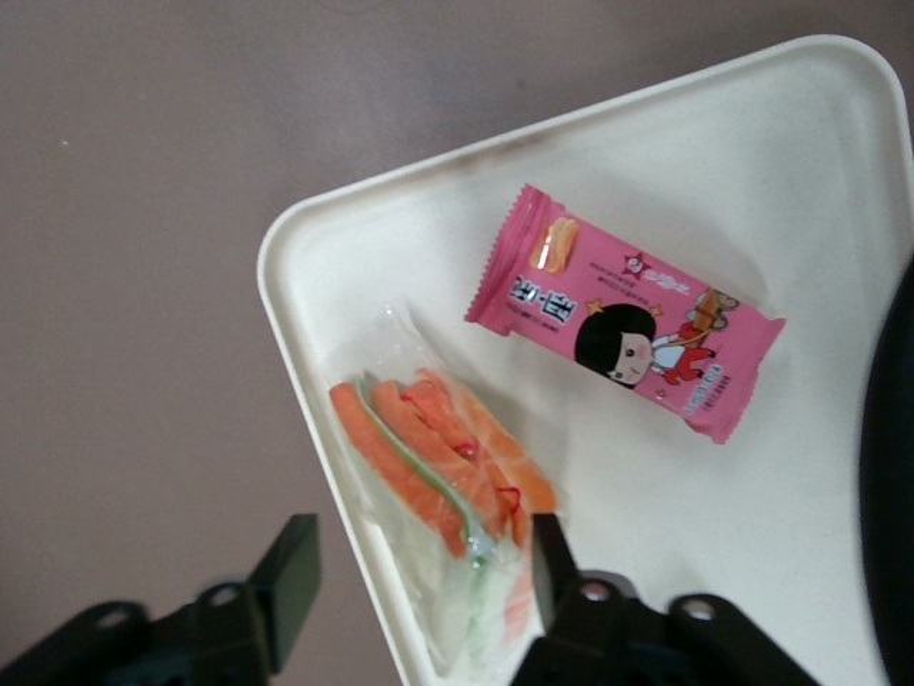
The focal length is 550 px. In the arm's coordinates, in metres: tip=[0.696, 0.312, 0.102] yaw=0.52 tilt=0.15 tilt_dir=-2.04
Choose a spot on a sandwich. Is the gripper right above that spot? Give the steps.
Sandwich: at (430, 458)
Spot straight below the gripper: (464, 429)
Gap right in the image ≈ -0.014 m
Gap up in the image ≈ -0.010 m
Image right, in the arm's axes = (cos(yaw), sin(yaw)) = (cos(0.52), sin(0.52)) = (0.868, 0.497)
Image up, in the arm's axes = (-sin(yaw), cos(yaw)) = (-0.497, 0.868)
Move = gap right × image right + gap up × image up = -0.014 × (0.868, 0.497) + (-0.010) × (-0.497, 0.868) = (-0.007, -0.016) m
Target = tip + move = (0.696, 0.312) + (-0.007, -0.016) = (0.689, 0.296) m
Distance to move = √((-0.007)² + (-0.016)²) = 0.017 m
Lined up (within 0.02 m)? 0.017 < 0.02, so yes
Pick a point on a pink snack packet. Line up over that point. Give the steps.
Pink snack packet: at (629, 316)
Spot straight below the gripper: (464, 429)
Gap right in the image ≈ 0.063 m
Gap up in the image ≈ 0.050 m
Image right, in the arm's axes = (cos(yaw), sin(yaw)) = (cos(0.52), sin(0.52)) = (0.868, 0.497)
Image up, in the arm's axes = (-sin(yaw), cos(yaw)) = (-0.497, 0.868)
Move = gap right × image right + gap up × image up = 0.063 × (0.868, 0.497) + 0.050 × (-0.497, 0.868) = (0.030, 0.075) m
Target = tip + move = (0.696, 0.312) + (0.030, 0.075) = (0.726, 0.387) m
Distance to move = √(0.030² + 0.075²) = 0.081 m
Lined up already (within 0.02 m)? 0.081 ≥ 0.02, so no
